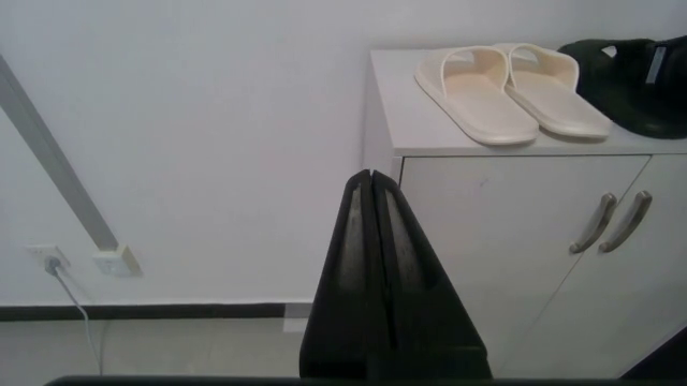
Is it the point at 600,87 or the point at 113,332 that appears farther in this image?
the point at 113,332

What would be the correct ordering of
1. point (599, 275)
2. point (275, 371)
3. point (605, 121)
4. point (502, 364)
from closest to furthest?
point (605, 121) → point (599, 275) → point (502, 364) → point (275, 371)

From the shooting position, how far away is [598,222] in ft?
1.077

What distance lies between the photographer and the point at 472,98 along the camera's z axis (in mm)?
313

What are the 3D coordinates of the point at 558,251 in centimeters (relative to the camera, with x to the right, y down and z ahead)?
(23.2, 5.6, 36.5)

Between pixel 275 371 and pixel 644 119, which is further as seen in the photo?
pixel 275 371

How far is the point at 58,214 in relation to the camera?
0.618 m

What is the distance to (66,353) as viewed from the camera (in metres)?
0.776

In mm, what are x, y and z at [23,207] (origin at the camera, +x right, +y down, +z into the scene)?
(-554, 14, 605)

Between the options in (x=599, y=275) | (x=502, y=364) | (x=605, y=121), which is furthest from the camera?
(x=502, y=364)

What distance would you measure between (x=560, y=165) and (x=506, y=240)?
9.3cm

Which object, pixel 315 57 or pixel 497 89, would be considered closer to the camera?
pixel 497 89

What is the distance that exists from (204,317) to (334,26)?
71.1 cm

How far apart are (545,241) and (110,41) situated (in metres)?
0.567

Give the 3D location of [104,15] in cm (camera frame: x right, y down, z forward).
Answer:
(-28.8, -22.6, 42.3)

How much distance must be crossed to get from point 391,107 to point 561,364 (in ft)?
1.768

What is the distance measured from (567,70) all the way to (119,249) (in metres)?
0.765

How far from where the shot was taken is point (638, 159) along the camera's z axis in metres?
0.292

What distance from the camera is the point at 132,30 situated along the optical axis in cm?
43.4

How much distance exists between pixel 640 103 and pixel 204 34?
18.94 inches

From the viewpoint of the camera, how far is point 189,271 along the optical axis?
0.735 meters

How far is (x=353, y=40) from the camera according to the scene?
0.455 meters

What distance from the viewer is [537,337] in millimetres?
492
